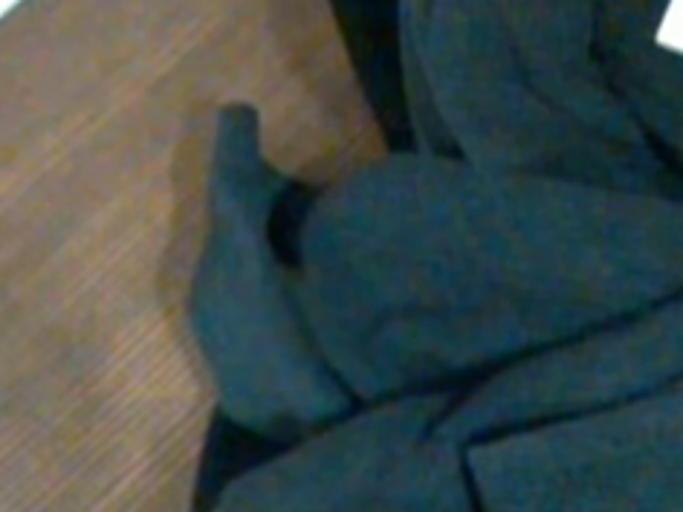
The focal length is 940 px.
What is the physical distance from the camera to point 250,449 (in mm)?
215

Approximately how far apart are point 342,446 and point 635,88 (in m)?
0.095

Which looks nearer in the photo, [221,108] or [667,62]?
[667,62]

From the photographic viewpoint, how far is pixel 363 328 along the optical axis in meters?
0.205

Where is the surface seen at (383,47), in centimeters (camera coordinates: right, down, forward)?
(1.2, -5.5, 25.9)

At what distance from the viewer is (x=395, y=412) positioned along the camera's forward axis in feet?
0.630

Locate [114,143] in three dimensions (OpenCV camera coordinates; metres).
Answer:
(-0.063, -0.031, 0.273)

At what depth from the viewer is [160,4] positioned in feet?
0.939

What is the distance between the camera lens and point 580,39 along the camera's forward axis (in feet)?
0.627

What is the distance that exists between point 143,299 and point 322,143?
0.210 feet

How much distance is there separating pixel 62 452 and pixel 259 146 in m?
0.094

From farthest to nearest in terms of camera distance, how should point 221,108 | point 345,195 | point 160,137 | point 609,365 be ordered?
point 160,137 > point 221,108 > point 345,195 > point 609,365

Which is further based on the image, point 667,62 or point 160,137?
point 160,137

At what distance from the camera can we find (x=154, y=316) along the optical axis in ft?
0.830

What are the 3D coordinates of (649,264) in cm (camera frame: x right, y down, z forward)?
(6.3, 0.2, 19.0)

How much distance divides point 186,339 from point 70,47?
0.098 meters

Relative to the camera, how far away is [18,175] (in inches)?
10.87

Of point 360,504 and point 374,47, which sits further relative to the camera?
point 374,47

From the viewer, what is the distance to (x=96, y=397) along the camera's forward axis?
24.8 cm

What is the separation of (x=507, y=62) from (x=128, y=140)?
122mm

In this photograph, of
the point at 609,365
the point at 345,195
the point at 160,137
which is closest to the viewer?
the point at 609,365

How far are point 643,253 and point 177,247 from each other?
12.6cm

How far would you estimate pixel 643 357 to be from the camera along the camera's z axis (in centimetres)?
18.4
